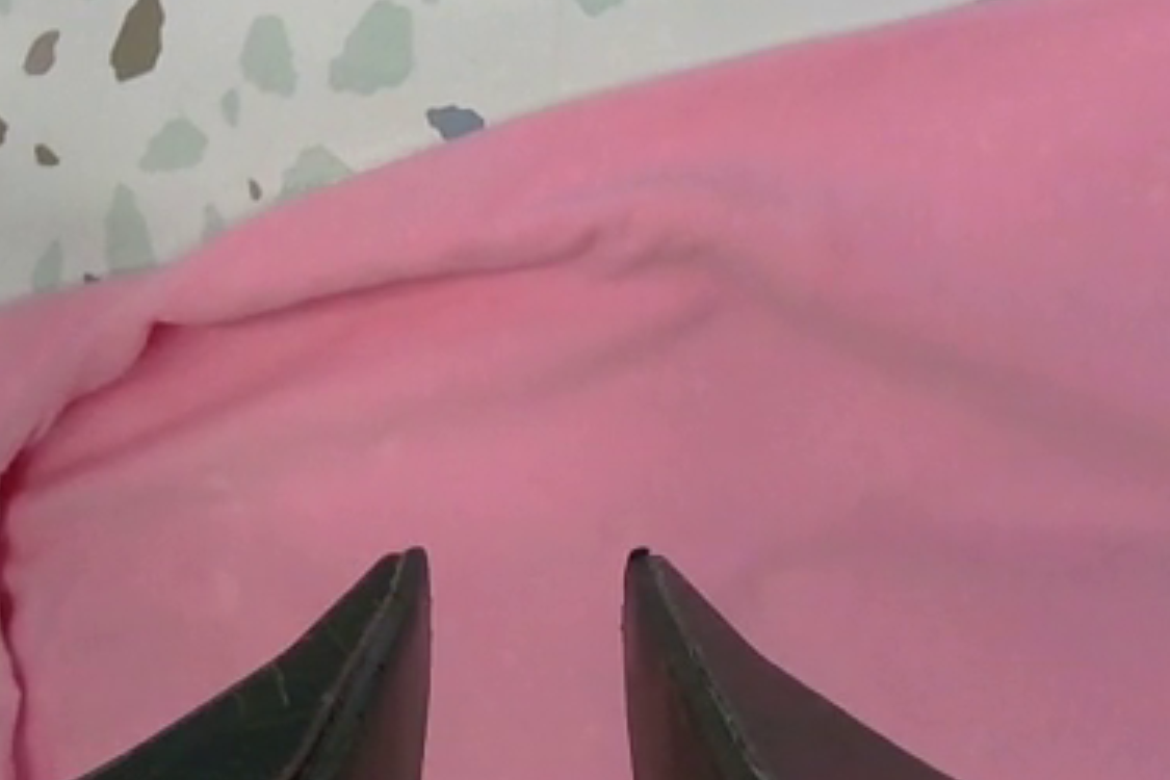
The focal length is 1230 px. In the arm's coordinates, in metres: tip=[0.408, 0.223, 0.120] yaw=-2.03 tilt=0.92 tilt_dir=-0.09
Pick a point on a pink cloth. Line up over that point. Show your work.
Pink cloth: at (1040, 347)
Where the gripper would land: (756, 506)
Gap right in the picture ~ 0.052 m
Gap up in the picture ~ 0.030 m
Picture right, in the arm's axes = (cos(yaw), sin(yaw)) = (cos(-2.03), sin(-2.03)) = (-0.443, -0.896)
Picture up, in the arm's axes = (-sin(yaw), cos(yaw)) = (0.896, -0.443)
Move = gap right * picture right + gap up * picture up = 0.052 * (-0.443, -0.896) + 0.030 * (0.896, -0.443) = (0.004, -0.060) m
New position = tip + move = (0.408, 0.223) + (0.004, -0.060) = (0.412, 0.163) m
Length of the move = sqrt(0.004**2 + (-0.060)**2) = 0.060 m
Lined up before the move (within 0.02 m)? 0.060 >= 0.02, so no
